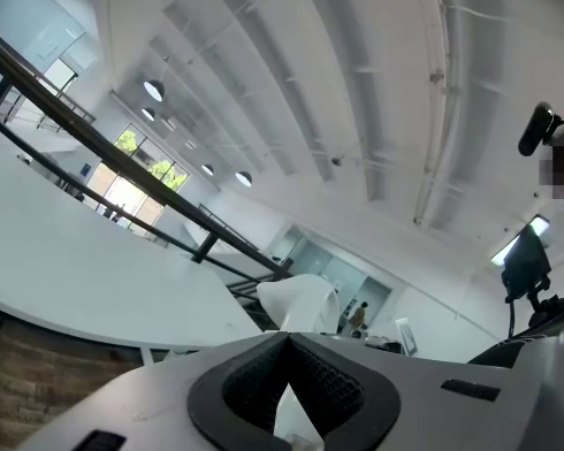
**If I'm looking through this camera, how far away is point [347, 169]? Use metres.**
4.693 m

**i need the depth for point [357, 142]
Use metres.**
3.280 m

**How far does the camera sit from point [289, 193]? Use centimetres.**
644.4 cm

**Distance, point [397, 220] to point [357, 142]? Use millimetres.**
2452 mm

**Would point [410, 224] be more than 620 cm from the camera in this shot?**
no

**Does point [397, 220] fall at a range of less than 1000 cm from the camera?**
yes

